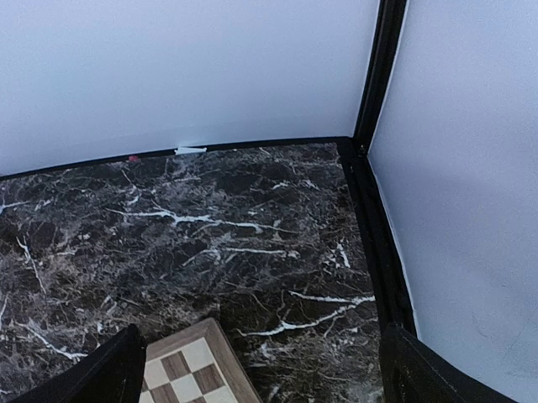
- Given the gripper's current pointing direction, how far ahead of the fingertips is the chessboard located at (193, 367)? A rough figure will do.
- 12 centimeters
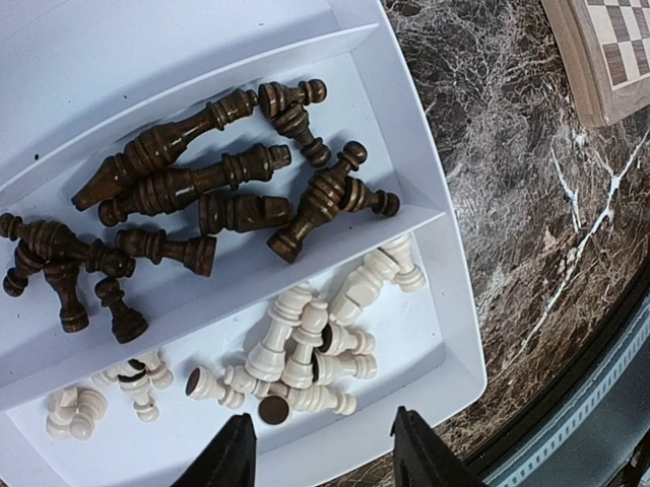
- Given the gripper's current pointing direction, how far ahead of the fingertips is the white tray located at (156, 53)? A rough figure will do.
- 8 centimeters
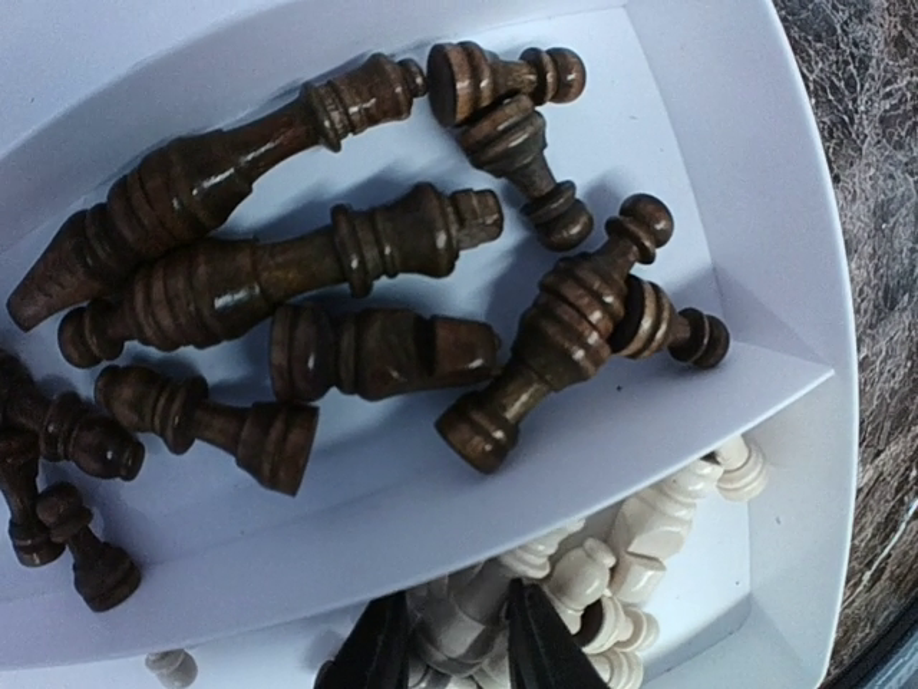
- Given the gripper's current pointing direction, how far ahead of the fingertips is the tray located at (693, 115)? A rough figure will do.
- 3 centimeters
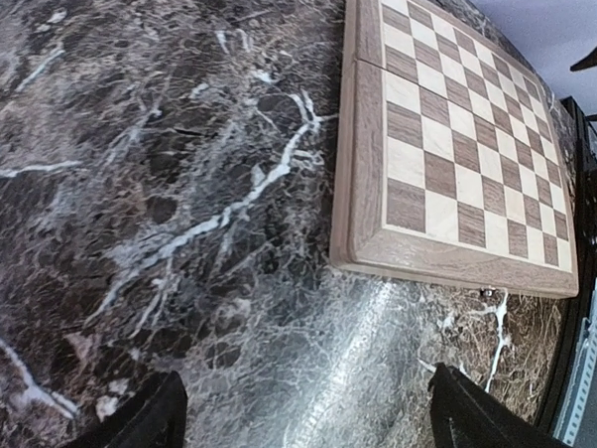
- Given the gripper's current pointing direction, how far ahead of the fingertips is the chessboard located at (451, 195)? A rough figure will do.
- 14 centimeters
